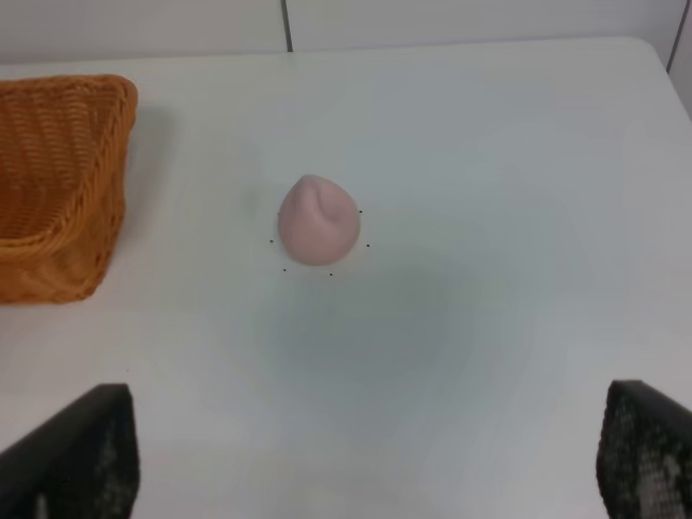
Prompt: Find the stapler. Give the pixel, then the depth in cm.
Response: not in this picture

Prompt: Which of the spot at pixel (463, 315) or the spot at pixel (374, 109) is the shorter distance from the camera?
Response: the spot at pixel (463, 315)

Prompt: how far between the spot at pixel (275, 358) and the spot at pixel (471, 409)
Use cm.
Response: about 13.2 centimeters

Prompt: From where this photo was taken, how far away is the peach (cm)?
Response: about 47.9 centimeters

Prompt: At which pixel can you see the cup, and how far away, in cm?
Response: not in view

